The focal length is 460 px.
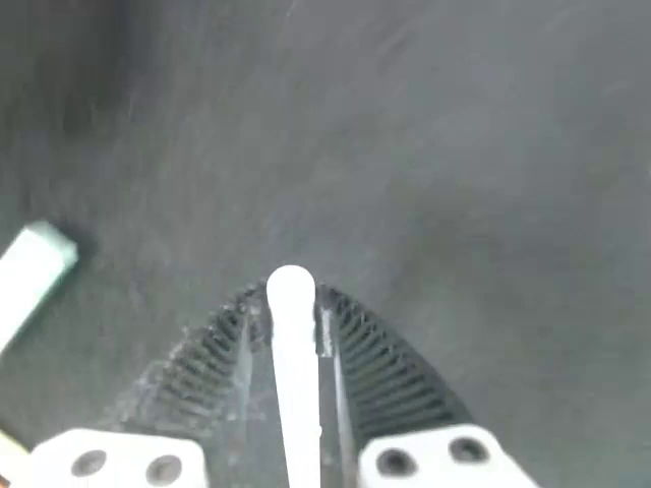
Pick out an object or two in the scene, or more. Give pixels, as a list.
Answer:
- white stick [296,386]

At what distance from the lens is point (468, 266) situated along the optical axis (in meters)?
0.21

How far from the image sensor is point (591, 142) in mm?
203

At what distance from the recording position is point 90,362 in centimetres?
19.8

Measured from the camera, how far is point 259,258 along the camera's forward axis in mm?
197

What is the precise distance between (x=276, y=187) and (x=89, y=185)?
0.07 m

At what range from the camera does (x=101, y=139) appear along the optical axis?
0.18m

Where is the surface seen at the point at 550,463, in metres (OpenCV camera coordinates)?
(0.120, 0.117, 0.242)

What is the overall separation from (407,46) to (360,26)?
0.066ft

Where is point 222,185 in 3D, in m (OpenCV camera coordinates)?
(-0.040, -0.022, 0.188)

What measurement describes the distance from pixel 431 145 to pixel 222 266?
4.03 inches

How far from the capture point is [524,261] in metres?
0.21

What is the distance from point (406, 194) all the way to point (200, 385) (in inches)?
5.19

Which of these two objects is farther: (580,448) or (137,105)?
(580,448)

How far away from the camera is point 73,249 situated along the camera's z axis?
0.18 metres

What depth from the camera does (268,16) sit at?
0.17 metres
